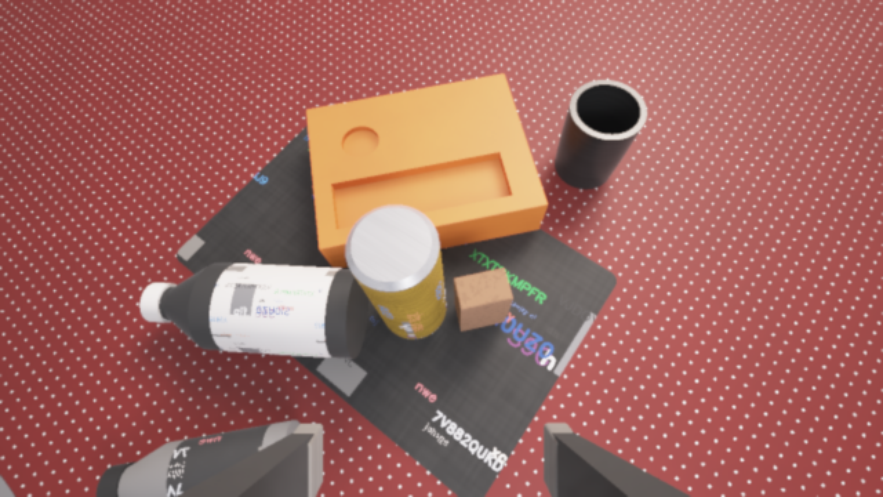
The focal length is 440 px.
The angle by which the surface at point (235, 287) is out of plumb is 80 deg.
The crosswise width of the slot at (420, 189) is 4.3 centimetres.
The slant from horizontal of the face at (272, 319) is 27 deg.
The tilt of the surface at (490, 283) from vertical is 90 deg.
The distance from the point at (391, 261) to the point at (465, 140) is 17.6 centimetres.
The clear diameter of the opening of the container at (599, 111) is 5.0 centimetres.
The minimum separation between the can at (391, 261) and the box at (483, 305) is 0.7 centimetres.
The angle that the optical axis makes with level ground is 67 deg.
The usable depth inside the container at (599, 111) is 7.4 centimetres.
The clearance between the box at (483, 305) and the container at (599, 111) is 12.5 centimetres.
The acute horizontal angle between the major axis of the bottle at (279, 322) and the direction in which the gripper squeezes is 4 deg.
